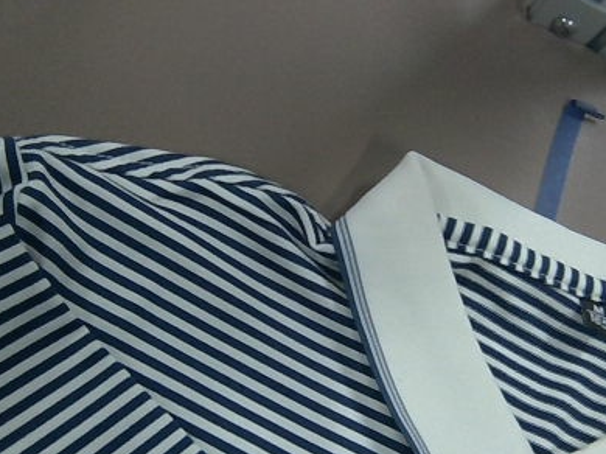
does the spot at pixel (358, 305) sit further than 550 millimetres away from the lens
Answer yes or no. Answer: No.
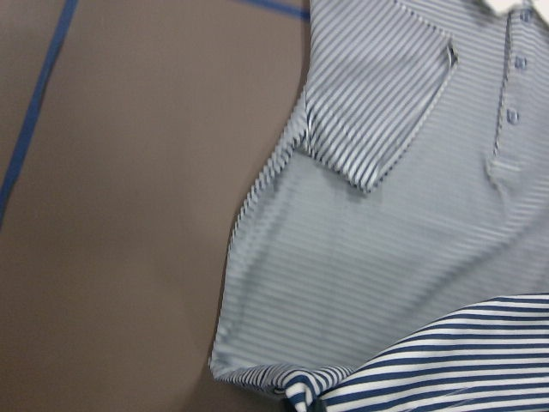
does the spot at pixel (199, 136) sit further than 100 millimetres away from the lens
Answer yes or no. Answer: Yes.
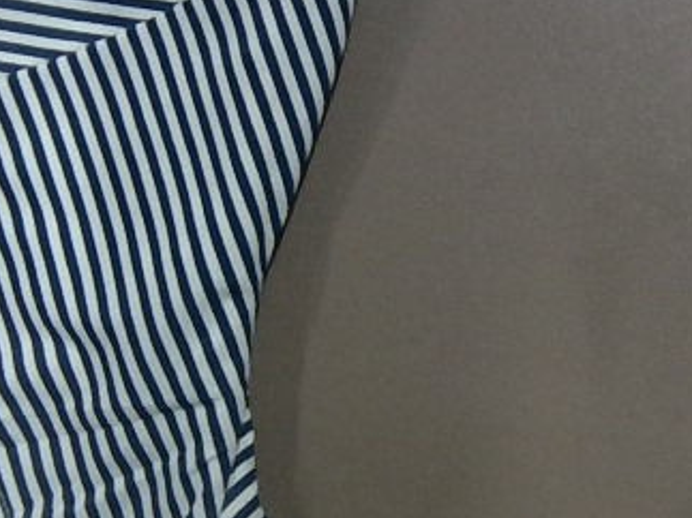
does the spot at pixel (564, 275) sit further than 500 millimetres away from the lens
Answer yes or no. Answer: No.
